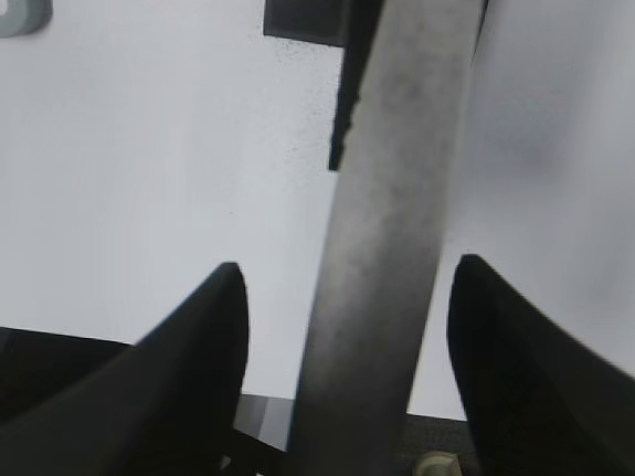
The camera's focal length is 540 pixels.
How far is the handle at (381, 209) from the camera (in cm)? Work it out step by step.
Real span: about 1.6 cm
Edges: (334, 200), (442, 222)
Apparent span = sqrt((442 - 334)^2 + (222 - 200)^2) = 110 px
Depth = focal length * real span / apparent span = 540 * 1.6 / 110 = 7.9 cm
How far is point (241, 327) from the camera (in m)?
0.112
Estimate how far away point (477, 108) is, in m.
0.216
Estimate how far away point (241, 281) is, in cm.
11.1
